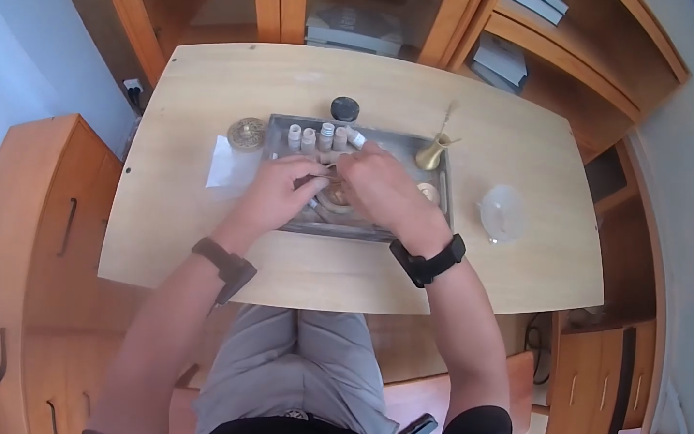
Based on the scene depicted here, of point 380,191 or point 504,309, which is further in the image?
point 504,309

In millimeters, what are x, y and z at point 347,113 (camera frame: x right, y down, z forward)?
(4, -173, 478)

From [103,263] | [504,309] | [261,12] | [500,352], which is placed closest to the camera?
[500,352]

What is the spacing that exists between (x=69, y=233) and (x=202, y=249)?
2.005 feet

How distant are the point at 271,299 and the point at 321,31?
684mm

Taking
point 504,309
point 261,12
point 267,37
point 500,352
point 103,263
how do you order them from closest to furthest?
point 500,352 → point 103,263 → point 504,309 → point 261,12 → point 267,37

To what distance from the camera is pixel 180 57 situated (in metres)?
0.507

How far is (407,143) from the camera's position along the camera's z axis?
0.523 meters

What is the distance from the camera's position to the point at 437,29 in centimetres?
53.2

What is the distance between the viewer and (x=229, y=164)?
1.475 ft

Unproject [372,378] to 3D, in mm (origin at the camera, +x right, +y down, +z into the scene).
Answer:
(59, 320, 534)

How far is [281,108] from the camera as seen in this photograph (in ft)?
1.655

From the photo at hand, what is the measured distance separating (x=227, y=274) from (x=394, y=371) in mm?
993

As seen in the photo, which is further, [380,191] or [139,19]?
[139,19]

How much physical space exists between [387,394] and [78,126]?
1.083 m

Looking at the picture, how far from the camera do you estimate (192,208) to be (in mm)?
421

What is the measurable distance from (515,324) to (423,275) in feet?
4.003

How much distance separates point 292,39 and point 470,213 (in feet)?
1.726

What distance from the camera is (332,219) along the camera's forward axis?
0.454m

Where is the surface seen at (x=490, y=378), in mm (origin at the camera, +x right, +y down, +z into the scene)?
(177, 184, 284)

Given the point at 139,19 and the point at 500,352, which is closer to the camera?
the point at 500,352

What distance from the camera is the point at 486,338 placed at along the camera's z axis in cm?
29.9

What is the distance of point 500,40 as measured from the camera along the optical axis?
66.1 cm
